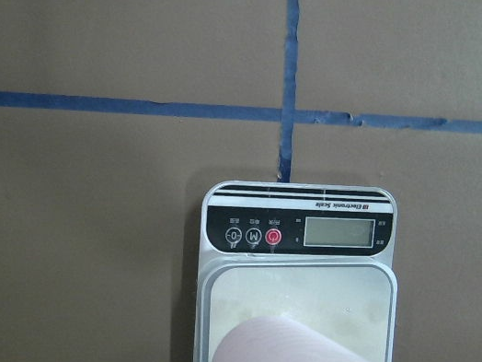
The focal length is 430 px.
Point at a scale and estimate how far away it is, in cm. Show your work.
Location: (301, 251)
Opposite edges: (197, 309), (393, 318)
Size in the image = sqrt((393 - 197)^2 + (318 - 309)^2) = 196 px
True size: about 14.6 cm
Distance from the camera = focal length * true size / size in the image = 430 * 14.6 / 196 = 32.0 cm
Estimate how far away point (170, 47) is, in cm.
30.3
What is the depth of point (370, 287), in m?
0.31
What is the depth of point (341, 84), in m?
0.32
